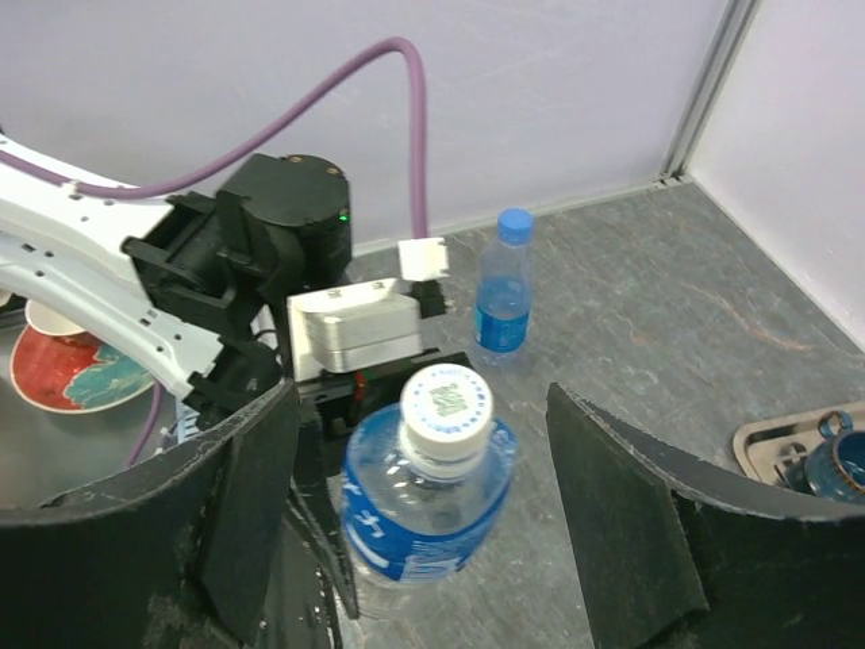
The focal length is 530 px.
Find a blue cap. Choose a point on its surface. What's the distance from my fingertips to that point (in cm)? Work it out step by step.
Where the fingertips would meet: pixel (423, 399), depth ≈ 14.9 cm
Blue cap: pixel (514, 222), depth ≈ 49.4 cm
Ahead = object depth − fingertip depth = 49.4 − 14.9 = 34.5 cm
Right of the fingertips ≈ 8.0 cm
Down from the fingertips ≈ -11.7 cm
Distance = √(ahead² + right² + down²) = √(34.5² + 8.0² + (-11.7)²) = 37.3 cm
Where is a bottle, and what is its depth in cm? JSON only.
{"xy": [412, 521], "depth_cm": 18.6}
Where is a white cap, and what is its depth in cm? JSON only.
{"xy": [446, 402], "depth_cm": 17.0}
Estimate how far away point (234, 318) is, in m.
0.334
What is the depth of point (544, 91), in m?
0.750
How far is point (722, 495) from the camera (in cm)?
7.4
